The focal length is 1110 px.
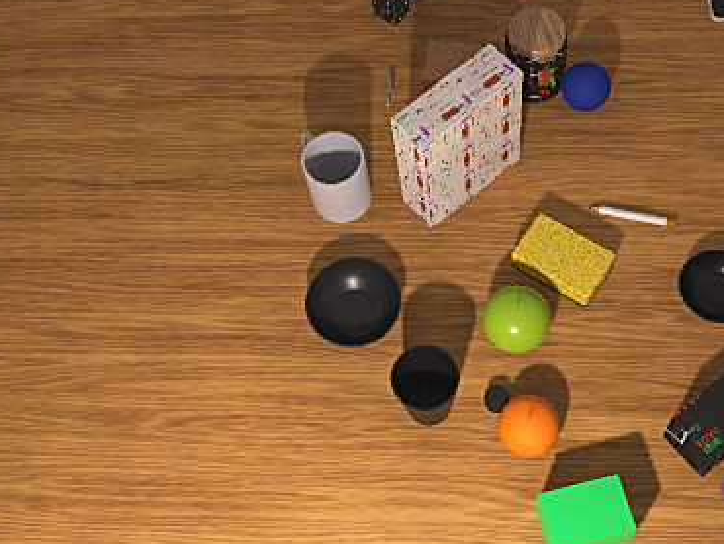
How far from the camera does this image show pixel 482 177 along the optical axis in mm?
1458

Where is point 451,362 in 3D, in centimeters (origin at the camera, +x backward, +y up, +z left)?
(-129.6, -10.5, -10.3)

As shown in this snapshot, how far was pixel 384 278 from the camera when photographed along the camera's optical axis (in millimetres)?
1423

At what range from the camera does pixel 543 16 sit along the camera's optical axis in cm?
145.0

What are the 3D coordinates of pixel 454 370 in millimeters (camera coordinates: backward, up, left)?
(-1293, -114, -107)

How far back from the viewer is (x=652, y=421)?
52.53 inches

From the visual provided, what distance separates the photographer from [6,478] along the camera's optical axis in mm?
1390

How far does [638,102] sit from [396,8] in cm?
36.7

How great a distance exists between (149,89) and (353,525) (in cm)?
70.4

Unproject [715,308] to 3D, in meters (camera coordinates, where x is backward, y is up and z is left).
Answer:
(-1.380, -0.044, -0.436)

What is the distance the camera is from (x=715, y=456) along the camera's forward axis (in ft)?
4.040

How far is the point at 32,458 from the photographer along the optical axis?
139.7cm

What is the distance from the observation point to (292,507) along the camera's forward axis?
4.386 ft

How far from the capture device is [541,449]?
50.68 inches
